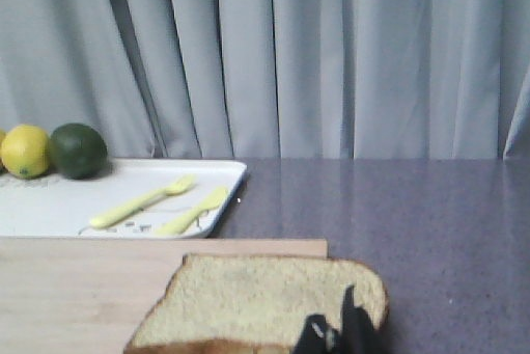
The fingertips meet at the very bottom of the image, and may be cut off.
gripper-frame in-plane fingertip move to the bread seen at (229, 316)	Left by 2.4in; down by 3.6in.
